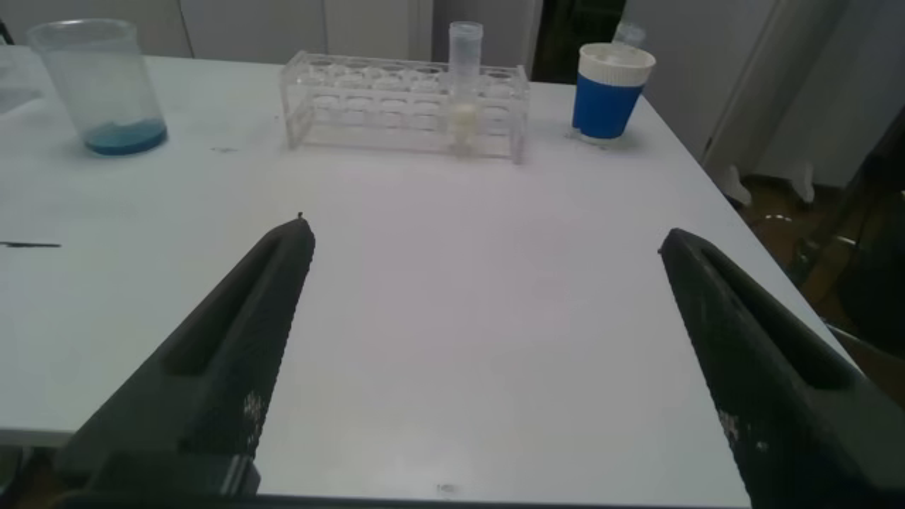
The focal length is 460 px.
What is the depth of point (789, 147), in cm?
176.7
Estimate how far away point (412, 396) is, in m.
0.257
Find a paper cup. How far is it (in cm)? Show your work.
Location: (614, 64)
Edges: (608, 139), (619, 44)
Apparent span = sqrt((619 - 608)**2 + (139 - 44)**2) = 96 px
True span ~ 10.0 cm
Distance = focal length * true span / apparent span = 460 * 10.0 / 96 = 47.9 cm
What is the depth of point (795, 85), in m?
1.615
